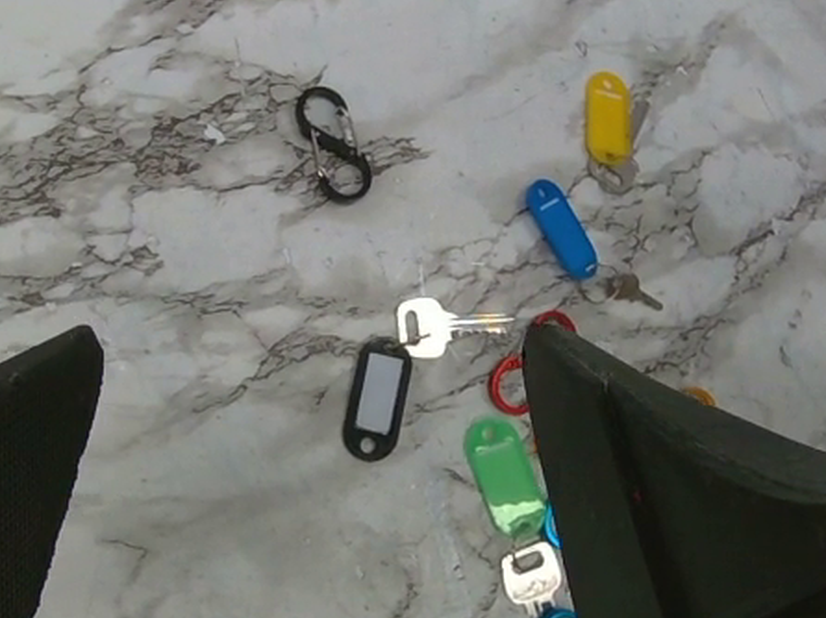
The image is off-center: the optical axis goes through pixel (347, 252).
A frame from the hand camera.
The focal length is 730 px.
- What is the 3D position of the small black clip relative to the camera, given as x, y, z in inches with axes x forward, y left, z up?
= 11.8, 0.0, 1.6
